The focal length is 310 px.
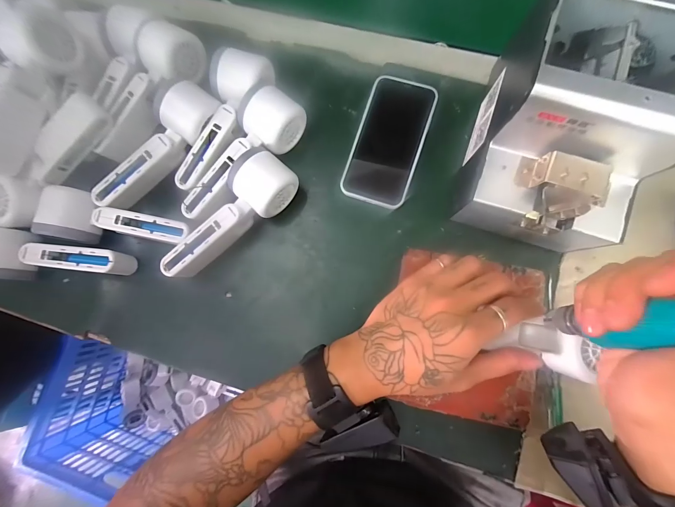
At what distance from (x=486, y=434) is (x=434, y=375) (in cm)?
14.2

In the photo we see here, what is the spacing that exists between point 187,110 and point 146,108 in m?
0.064

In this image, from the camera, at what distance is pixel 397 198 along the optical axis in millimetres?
344

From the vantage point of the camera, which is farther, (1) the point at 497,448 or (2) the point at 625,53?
(1) the point at 497,448

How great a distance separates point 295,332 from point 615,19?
37.1cm

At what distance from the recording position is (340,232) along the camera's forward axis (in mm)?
346

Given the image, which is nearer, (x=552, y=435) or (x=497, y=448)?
(x=552, y=435)

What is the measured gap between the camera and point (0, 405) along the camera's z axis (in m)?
0.560

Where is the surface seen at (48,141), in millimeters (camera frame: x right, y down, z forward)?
(-295, -115, 317)

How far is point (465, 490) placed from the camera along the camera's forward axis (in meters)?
0.423

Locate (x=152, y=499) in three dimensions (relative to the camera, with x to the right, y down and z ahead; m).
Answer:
(-0.146, 0.195, 0.246)

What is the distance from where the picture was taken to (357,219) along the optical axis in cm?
34.6

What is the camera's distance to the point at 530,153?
266 mm

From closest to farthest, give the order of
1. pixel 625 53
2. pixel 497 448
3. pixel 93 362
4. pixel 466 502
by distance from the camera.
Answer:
pixel 625 53 → pixel 497 448 → pixel 466 502 → pixel 93 362

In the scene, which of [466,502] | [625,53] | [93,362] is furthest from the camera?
[93,362]

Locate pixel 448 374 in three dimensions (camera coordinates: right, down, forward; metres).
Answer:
(0.084, 0.091, 0.235)

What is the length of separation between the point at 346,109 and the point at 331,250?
0.170 m

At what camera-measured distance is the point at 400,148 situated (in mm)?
346

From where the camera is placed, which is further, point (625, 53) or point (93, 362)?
point (93, 362)

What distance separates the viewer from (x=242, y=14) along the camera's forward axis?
380 mm

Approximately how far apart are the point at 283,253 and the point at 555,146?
27.5cm

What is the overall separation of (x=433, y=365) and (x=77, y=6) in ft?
1.614

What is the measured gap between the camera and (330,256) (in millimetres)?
347
